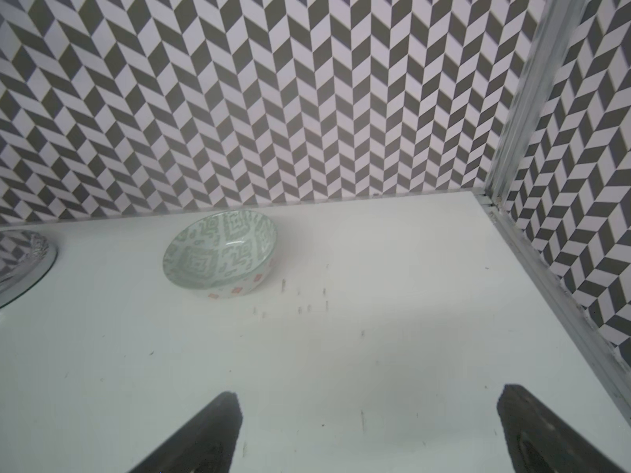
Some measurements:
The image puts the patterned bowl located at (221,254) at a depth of 36 cm.
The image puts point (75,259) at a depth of 37 cm.
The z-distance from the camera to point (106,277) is 35 cm.
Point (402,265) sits 33 cm from the camera.
